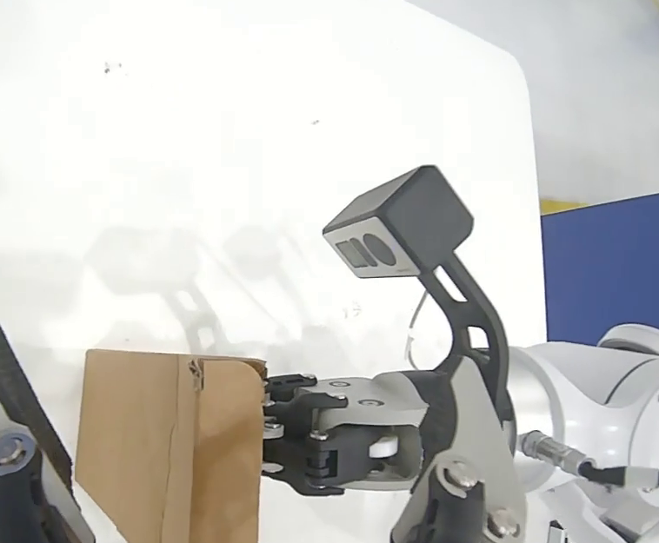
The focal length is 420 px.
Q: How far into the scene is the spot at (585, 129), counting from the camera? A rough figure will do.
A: 3.1 m
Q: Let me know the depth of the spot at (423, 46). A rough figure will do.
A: 0.5 m
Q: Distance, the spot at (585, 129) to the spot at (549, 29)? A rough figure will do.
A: 0.7 m
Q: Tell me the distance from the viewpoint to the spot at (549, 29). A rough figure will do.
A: 2.8 m
